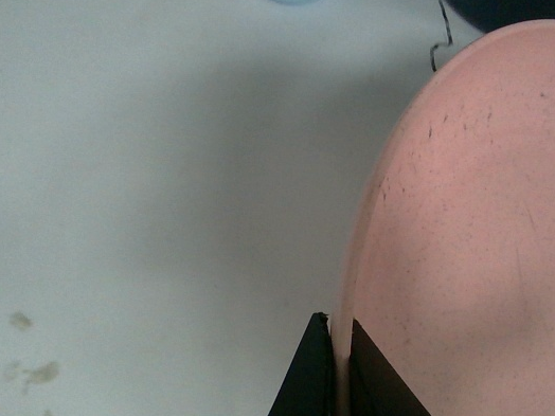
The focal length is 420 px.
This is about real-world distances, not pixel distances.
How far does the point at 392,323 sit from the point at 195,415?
0.130 metres

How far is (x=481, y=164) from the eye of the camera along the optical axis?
148mm

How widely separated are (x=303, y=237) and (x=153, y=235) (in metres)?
0.082

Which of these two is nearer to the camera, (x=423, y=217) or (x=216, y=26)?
(x=423, y=217)

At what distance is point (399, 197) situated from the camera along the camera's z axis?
130mm

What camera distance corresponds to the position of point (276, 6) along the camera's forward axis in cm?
26.6

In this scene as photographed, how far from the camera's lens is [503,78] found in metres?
0.144

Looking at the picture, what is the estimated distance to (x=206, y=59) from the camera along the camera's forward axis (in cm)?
25.9

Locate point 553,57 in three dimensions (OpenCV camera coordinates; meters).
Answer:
(0.096, -0.052, 0.146)

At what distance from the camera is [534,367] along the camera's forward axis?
13.9 centimetres

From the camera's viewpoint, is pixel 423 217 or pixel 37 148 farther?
pixel 37 148

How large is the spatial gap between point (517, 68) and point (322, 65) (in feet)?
0.420

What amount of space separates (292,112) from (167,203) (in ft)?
0.287

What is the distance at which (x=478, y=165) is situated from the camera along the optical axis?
0.147 meters

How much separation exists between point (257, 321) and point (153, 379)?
6.0 cm

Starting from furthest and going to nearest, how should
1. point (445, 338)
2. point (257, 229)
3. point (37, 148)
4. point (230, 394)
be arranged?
point (37, 148), point (257, 229), point (230, 394), point (445, 338)

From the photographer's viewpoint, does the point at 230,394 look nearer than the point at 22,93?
Yes

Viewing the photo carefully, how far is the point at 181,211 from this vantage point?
0.233m

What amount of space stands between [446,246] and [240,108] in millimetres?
153

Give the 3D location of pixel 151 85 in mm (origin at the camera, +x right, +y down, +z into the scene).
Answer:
(-75, -73, 256)

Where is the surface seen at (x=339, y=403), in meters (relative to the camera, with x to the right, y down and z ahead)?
(0.012, 0.039, 0.081)

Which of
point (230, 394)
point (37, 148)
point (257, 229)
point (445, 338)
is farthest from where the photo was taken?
point (37, 148)

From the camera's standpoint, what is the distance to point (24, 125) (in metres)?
0.254
